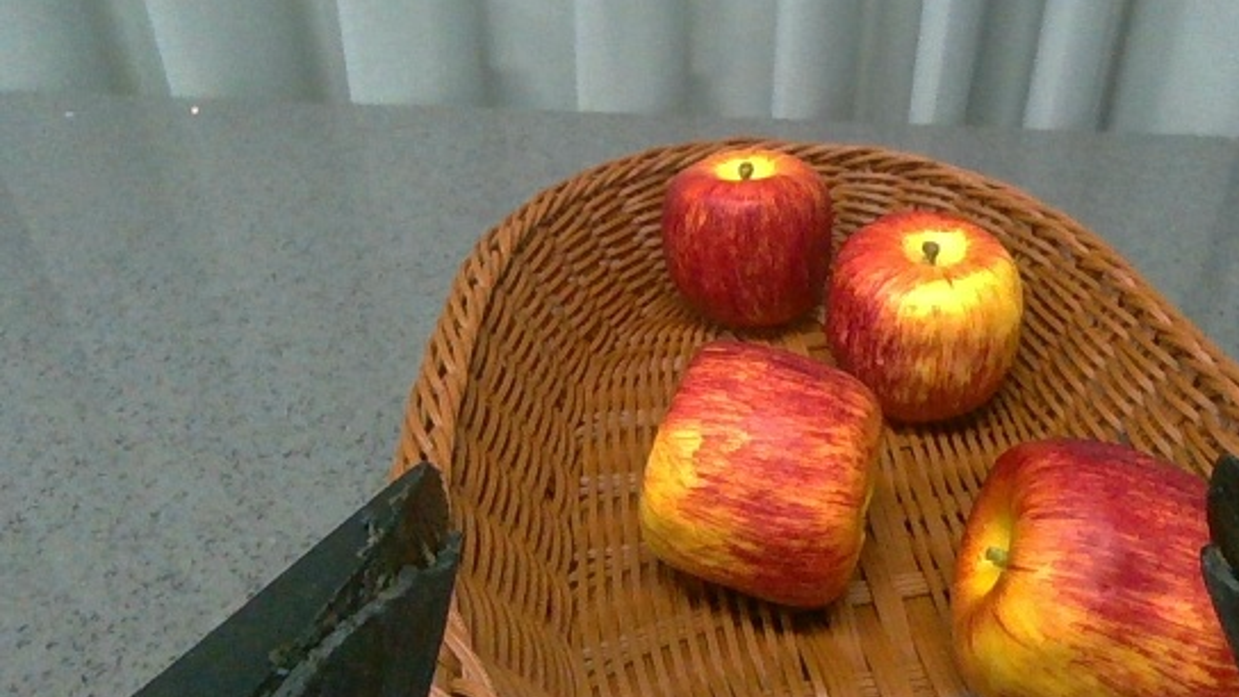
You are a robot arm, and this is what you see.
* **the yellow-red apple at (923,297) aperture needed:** 6.7 cm
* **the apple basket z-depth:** 23.7 cm
